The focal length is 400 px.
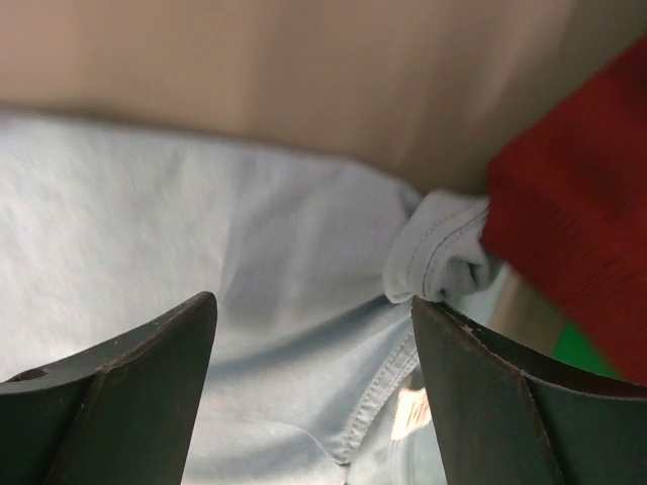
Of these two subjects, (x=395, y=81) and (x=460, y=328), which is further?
(x=395, y=81)

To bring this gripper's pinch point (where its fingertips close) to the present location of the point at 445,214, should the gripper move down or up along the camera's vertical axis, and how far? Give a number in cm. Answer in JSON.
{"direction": "up", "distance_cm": 3.0}

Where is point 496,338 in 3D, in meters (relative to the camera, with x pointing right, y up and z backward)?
(0.043, -0.023, -0.098)

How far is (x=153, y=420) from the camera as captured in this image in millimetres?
92

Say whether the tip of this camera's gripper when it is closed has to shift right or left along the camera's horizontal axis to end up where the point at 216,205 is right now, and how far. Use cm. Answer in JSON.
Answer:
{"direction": "left", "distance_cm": 3.7}

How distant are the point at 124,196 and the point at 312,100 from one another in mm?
80

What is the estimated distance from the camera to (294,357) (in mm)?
171

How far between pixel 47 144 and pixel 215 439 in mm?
150

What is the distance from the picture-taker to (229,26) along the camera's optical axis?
126 mm

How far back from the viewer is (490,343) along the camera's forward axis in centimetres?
9.5

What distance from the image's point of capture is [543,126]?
0.126 meters

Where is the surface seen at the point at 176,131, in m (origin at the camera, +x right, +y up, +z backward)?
(-0.053, 0.041, -0.141)

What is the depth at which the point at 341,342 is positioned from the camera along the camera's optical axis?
0.166 meters

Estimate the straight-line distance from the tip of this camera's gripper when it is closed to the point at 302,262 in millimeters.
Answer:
15

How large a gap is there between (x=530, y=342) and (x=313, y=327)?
0.306 ft

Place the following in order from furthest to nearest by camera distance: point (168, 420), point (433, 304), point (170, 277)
point (170, 277), point (433, 304), point (168, 420)

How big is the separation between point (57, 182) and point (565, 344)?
21.2cm

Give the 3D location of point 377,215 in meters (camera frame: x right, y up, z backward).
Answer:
(0.019, 0.011, -0.143)

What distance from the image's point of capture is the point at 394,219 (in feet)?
0.466

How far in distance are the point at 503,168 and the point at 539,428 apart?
0.085 meters

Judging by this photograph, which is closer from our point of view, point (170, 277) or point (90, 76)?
point (90, 76)

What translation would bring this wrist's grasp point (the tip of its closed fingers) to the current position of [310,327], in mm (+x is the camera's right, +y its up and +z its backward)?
(-2, -14, -15)

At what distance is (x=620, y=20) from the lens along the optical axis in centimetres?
12.0

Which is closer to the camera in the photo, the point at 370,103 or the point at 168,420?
the point at 168,420

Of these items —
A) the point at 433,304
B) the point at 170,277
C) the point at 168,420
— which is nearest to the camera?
the point at 168,420

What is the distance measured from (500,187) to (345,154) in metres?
0.053

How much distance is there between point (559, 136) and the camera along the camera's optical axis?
0.396ft
